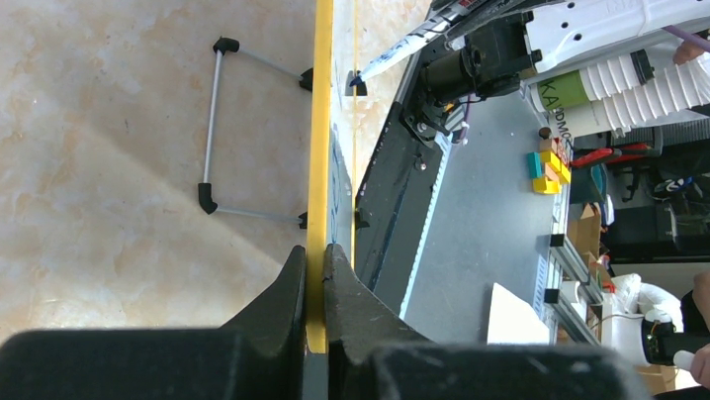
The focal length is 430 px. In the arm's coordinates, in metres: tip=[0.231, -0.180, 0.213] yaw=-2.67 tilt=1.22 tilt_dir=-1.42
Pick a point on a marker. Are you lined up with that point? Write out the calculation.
Marker: at (437, 24)
Going straight down, the gripper lands at: (130, 276)
Offset right in the picture ≈ 0.073 m
Offset up in the picture ≈ 0.120 m
Picture right, in the arm's axes = (cos(yaw), sin(yaw)) = (cos(-2.67), sin(-2.67)) = (-0.891, -0.454)
Picture up, in the arm's axes = (-sin(yaw), cos(yaw)) = (0.454, -0.891)
Move = offset right * picture right + offset up * picture up = 0.073 * (-0.891, -0.454) + 0.120 * (0.454, -0.891) = (-0.011, -0.140) m
Target = tip + move = (0.231, -0.180) + (-0.011, -0.140) = (0.220, -0.320) m
Length of the move = sqrt((-0.011)^2 + (-0.140)^2) = 0.140 m
Lined up (within 0.02 m)? 0.140 >= 0.02, so no
